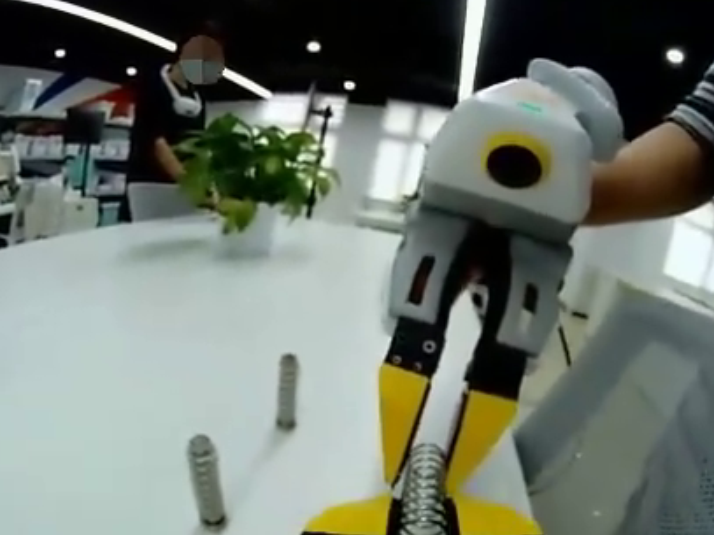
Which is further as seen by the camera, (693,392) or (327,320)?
(327,320)

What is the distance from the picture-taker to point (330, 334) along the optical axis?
1.495 ft

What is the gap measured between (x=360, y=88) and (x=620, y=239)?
3.919 meters

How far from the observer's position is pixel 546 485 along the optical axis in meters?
0.235

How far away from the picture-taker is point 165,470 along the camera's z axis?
0.610 ft

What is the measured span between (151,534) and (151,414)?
114 millimetres

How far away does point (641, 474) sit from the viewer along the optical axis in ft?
0.558

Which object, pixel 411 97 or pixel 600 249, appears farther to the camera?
pixel 411 97

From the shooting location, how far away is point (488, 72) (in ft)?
12.041

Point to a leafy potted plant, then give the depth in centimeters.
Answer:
(251,172), 78.4 centimeters

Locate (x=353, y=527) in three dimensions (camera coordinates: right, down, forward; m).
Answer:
(-0.004, 0.065, 0.078)

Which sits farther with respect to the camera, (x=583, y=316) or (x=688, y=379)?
(x=583, y=316)

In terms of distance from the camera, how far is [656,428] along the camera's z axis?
179 mm

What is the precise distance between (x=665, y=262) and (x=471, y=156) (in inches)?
181.34

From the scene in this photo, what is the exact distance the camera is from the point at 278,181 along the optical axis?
2.606ft

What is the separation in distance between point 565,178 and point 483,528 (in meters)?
0.132

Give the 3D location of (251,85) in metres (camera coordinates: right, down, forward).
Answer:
(-1.596, -2.633, 4.764)

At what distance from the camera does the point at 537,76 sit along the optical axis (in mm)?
145
